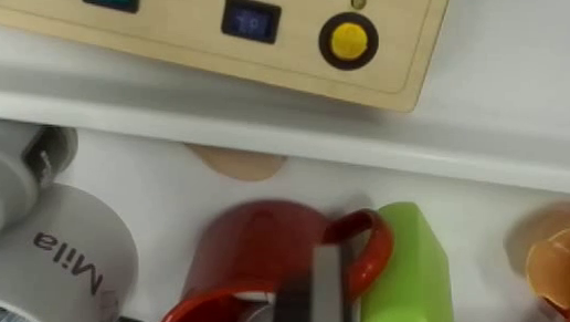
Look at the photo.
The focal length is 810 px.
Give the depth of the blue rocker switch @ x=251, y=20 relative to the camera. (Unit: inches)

approximately 12.2 inches

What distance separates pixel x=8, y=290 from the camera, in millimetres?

approximately 306 millimetres

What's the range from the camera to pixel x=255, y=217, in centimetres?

approximately 36.5 centimetres

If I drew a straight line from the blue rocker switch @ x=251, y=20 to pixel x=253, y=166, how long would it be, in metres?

approximately 0.080 metres

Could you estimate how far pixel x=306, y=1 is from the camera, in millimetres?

approximately 305 millimetres

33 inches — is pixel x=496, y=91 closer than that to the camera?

yes

